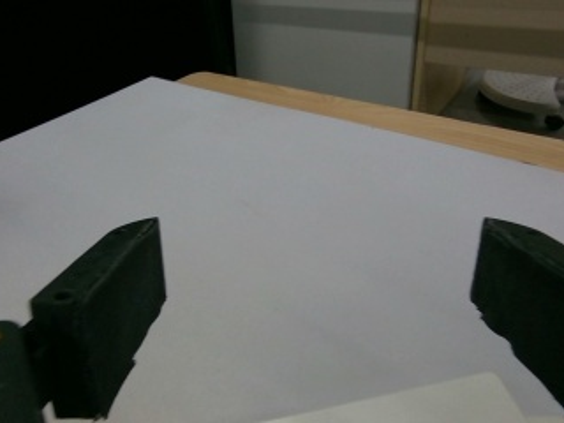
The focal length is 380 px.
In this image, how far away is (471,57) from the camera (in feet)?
4.130

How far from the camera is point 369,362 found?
0.207 metres

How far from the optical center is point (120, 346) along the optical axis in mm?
76

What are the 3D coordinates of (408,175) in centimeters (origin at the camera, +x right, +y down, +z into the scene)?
(11.2, -3.2, 33.9)

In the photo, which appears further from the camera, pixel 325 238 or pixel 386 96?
pixel 386 96

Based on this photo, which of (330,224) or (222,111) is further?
(222,111)

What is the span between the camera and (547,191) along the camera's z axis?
0.990 ft

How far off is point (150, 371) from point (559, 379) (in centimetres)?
20.3

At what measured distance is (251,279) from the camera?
264 mm

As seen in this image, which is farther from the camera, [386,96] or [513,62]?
[386,96]

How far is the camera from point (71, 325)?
0.207ft

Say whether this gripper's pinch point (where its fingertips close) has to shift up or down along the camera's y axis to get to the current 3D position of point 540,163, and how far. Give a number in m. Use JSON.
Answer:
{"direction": "up", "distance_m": 0.052}

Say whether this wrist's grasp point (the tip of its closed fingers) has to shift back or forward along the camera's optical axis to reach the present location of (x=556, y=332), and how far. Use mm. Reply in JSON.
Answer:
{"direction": "back", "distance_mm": 42}

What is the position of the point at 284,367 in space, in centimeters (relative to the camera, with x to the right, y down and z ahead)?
(0.2, 8.6, 21.1)

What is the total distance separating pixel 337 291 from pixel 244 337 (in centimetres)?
6.6

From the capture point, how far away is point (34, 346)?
64 mm

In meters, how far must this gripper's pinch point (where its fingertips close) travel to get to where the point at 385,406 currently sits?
0.101

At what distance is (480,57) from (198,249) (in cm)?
130.3

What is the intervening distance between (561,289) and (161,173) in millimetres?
366

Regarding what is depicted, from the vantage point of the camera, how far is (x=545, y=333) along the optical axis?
7.3 centimetres

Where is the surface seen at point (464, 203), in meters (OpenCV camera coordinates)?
(0.144, -0.006, 0.301)

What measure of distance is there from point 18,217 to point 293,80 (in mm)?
1441

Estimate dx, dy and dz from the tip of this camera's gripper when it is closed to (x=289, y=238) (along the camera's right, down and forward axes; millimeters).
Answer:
(-3, 14, 179)

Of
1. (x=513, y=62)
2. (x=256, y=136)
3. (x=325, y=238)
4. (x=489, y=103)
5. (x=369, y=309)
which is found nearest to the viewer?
(x=369, y=309)

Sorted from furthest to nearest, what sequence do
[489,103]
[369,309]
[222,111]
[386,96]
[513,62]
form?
[489,103] > [386,96] > [513,62] > [222,111] > [369,309]

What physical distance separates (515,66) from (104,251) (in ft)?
4.746

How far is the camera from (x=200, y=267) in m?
0.279
